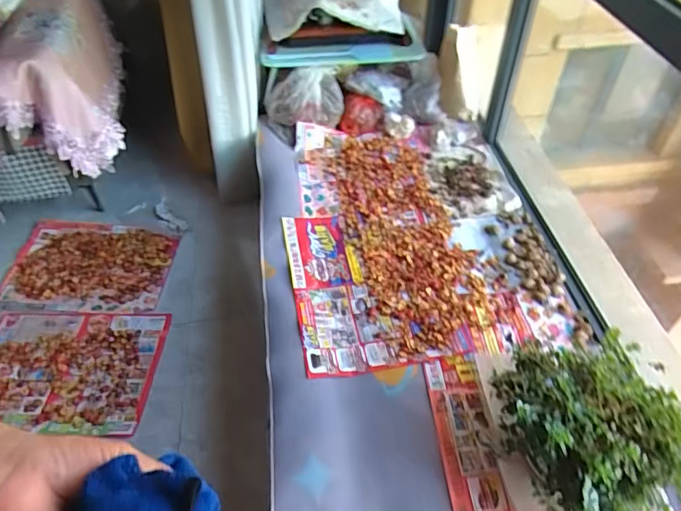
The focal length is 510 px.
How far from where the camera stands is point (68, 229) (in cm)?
211.4

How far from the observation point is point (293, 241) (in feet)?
5.024

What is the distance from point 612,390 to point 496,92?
3.278 feet

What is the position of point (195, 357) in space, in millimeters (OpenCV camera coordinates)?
(-454, 319, 1591)

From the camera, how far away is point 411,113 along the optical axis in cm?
187.9

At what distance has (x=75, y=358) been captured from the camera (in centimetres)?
162.1

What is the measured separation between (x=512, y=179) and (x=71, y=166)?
158.3 cm

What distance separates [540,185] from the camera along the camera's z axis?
168.8 centimetres

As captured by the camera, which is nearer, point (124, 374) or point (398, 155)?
point (124, 374)

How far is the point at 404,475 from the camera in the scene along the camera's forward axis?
41.73 inches

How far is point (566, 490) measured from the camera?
0.892 meters

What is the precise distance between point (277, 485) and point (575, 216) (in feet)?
3.843

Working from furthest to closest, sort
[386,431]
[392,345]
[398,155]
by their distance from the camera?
[398,155] > [392,345] > [386,431]

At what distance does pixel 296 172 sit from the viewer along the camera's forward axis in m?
1.736

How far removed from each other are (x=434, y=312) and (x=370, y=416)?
0.335m

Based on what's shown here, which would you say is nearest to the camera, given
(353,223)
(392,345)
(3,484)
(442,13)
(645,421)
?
(3,484)

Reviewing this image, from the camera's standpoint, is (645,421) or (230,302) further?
(230,302)

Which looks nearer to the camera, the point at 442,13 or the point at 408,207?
the point at 408,207

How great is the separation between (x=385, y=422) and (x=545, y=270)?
62.9 centimetres

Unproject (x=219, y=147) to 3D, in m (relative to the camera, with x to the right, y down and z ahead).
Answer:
(-0.502, -0.448, 2.106)

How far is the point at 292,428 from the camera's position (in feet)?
3.720

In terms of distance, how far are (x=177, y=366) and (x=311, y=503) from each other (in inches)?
28.39

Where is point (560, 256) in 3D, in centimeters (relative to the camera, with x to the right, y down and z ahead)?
(62.9, 0.3, 144.9)
